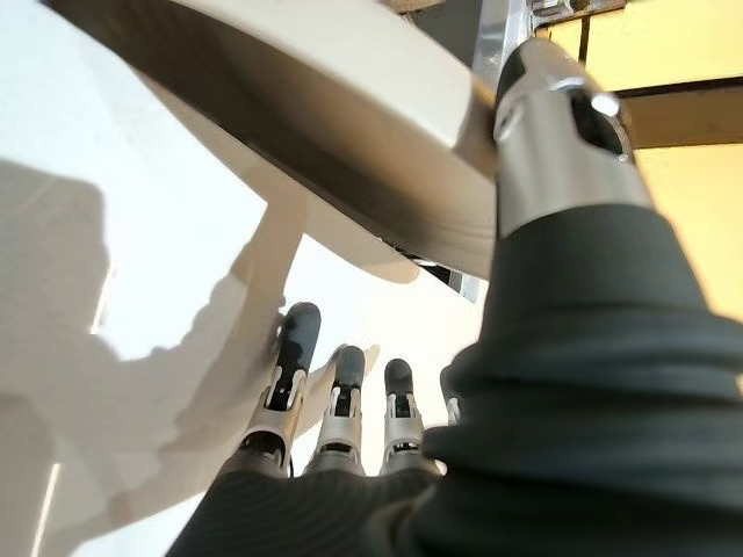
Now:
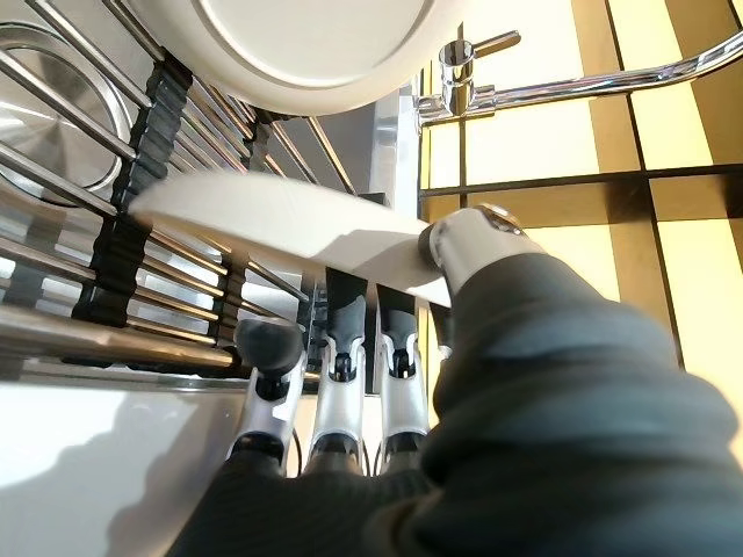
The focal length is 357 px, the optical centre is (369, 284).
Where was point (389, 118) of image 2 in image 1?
[495, 25]
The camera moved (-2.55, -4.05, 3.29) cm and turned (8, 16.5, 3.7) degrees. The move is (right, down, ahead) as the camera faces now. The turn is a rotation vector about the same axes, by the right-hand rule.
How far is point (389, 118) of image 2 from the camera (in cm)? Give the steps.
Match in image 1: (495, 25)
Lens distortion: small
With the camera's turn undone = (495, 25) rotated by (-8, -16.5, -3.7) degrees = (369, 101)
Shift in x = 369 - 389 = -20 px
Pixels from centre = 369 - 369 = 0 px
Depth = (focal length × move right - pixels from centre × move ahead) / shift = (357 × (-2.55) - 0 × 3.29) / (-20) = (-910.35 - 0) / (-20) = -910.35 / (-20) = 45.5 cm
